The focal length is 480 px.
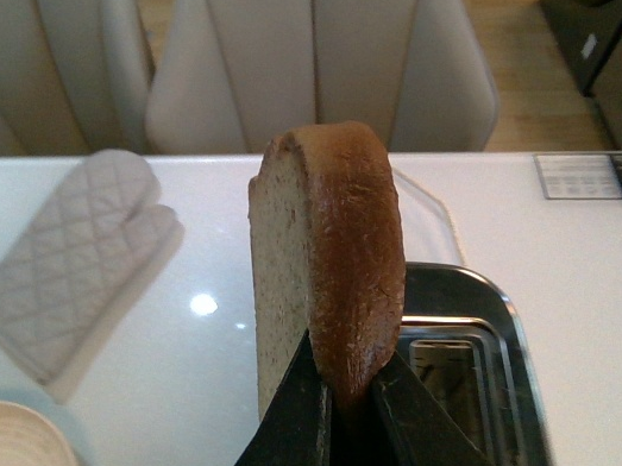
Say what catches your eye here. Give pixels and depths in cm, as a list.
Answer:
- bread (322, 259): 8.0 cm

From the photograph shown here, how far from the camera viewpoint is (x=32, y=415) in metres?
0.421

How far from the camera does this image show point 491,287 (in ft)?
0.987

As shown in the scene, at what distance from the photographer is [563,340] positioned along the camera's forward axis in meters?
0.477

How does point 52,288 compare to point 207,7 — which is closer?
point 52,288

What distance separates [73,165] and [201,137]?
18.0cm

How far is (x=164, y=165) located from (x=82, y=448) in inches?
13.71

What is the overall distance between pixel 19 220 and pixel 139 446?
1.084 feet

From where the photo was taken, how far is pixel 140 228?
53.8 centimetres

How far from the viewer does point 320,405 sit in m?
0.071

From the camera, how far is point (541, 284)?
1.671ft

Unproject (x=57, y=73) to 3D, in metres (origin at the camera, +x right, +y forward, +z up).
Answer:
(-0.433, 0.794, 0.274)

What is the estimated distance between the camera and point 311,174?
0.086 meters

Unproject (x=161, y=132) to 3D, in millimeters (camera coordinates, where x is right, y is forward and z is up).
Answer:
(-209, 655, 140)

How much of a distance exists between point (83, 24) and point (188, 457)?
24.84 inches

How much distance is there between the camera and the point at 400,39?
673 mm

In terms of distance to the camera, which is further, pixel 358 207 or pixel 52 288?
pixel 52 288

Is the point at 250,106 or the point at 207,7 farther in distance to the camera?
the point at 250,106
